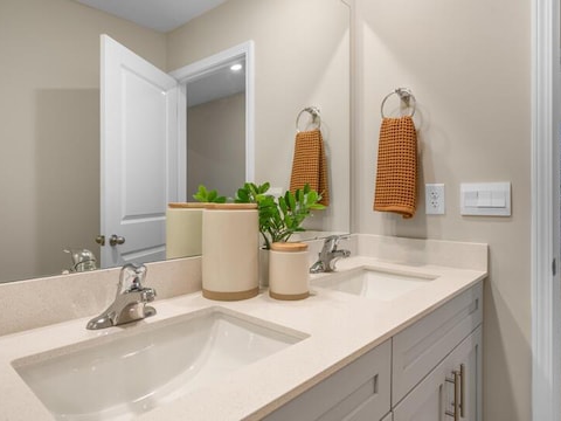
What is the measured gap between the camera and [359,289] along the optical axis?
136 centimetres

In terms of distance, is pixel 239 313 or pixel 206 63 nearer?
pixel 239 313

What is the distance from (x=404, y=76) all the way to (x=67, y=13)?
113 cm

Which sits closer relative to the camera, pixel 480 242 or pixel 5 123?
pixel 5 123

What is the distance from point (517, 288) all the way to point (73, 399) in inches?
49.3

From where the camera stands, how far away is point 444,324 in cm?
97

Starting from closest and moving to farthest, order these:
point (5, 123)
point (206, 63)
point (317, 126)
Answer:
point (5, 123)
point (206, 63)
point (317, 126)

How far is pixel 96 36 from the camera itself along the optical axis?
2.66 ft

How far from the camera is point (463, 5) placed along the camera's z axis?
129cm

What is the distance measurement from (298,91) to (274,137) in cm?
24

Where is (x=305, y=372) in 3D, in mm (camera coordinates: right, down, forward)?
(36, 233, 536)

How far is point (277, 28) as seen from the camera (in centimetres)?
137

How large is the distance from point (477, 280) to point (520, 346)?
0.93 ft

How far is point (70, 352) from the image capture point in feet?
2.09

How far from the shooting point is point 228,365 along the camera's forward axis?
2.60ft

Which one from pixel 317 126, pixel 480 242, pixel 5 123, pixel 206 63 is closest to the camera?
pixel 5 123

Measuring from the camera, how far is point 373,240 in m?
1.53

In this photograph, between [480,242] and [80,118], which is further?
[480,242]

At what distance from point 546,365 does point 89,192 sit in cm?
138

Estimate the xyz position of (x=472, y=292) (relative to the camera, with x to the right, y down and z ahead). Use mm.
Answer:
(604, 258, 1164)

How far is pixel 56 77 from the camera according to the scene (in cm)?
75

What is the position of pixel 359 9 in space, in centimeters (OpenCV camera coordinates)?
(33, -85, 158)

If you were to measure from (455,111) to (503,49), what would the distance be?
23 cm
